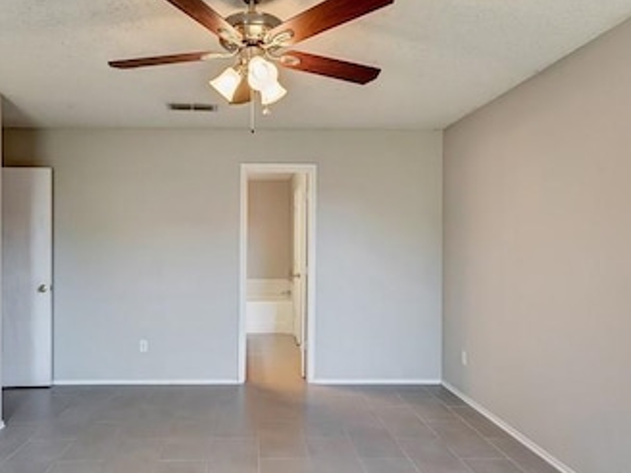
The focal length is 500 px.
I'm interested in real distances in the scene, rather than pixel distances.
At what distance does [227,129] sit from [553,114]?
8.55 ft

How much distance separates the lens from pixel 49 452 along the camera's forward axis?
2881mm

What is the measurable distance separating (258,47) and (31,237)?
3.28 metres

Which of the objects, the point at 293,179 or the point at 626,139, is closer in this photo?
the point at 626,139

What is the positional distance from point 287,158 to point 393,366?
215cm

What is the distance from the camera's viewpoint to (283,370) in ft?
16.7

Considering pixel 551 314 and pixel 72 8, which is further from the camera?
pixel 551 314

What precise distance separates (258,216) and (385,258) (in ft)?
11.5

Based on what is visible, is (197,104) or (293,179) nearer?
(197,104)

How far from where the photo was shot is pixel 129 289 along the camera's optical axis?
14.5 feet

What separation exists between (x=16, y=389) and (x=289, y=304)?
3.95m

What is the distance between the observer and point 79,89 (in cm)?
324

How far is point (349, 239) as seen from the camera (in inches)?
184

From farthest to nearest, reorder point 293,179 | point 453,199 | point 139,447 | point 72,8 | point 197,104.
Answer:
point 293,179 → point 453,199 → point 197,104 → point 139,447 → point 72,8

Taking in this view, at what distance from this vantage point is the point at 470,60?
301 cm

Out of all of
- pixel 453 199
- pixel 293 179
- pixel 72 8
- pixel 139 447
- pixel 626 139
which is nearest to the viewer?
pixel 72 8

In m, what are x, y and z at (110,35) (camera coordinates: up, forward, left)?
(1.00, 2.42, 1.04)

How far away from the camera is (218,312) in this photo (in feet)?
14.8

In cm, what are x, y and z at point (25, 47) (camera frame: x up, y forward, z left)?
(100, 252, 155)

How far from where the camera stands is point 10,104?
11.6 ft

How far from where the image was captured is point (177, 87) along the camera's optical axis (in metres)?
3.30

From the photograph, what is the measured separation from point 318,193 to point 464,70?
1.81 m

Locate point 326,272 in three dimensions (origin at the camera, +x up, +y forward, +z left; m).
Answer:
(-0.33, 4.63, -0.07)
